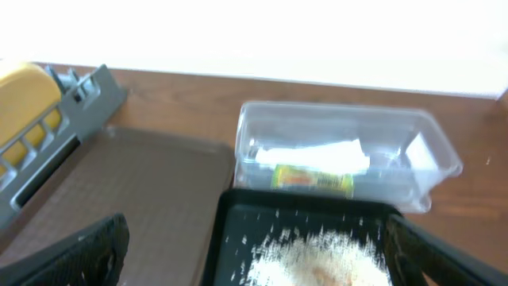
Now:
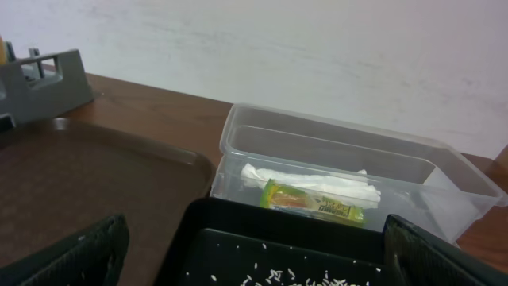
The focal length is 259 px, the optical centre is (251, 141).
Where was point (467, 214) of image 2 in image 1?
[431, 178]
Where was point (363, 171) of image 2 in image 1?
[357, 140]
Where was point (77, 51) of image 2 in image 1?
[105, 65]
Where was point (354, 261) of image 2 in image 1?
[343, 218]
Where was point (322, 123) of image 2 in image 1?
[318, 108]
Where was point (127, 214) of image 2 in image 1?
[179, 202]
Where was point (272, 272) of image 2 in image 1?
[283, 231]
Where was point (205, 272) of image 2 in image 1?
[238, 236]
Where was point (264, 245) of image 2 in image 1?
[277, 212]
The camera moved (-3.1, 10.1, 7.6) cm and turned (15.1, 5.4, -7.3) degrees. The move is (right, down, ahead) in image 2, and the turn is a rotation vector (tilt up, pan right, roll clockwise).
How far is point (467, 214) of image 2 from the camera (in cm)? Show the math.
Same point in image 1: (431, 178)
Lens distortion: small
Without the rotation = (431, 178) rotated by (-15.1, -5.4, 7.3) degrees = (400, 270)
Disparity in x = 400 − 467 = -67 px
Pixels from centre = 400 − 251 = 149 px
Depth = (focal length × move right − pixels from centre × move ahead) / disparity = (259 × (-3.1) − 149 × 7.6) / (-67) = (-802.9 − 1132.4) / (-67) = -1935.3 / (-67) = 28.9 cm
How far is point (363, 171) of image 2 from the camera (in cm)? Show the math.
Same point in image 1: (357, 140)
Lens distortion: small
Without the rotation = (357, 140) rotated by (-15.1, -5.4, 7.3) degrees = (328, 221)
Disparity in y = 221 − 171 = 50 px
Pixels from centre = 221 − 141 = 80 px
Depth = (focal length × move down − pixels from centre × move ahead) / disparity = (259 × 10.1 − 80 × 7.6) / 50 = (2615.9 − 608) / 50 = 2007.9 / 50 = 40.2 cm
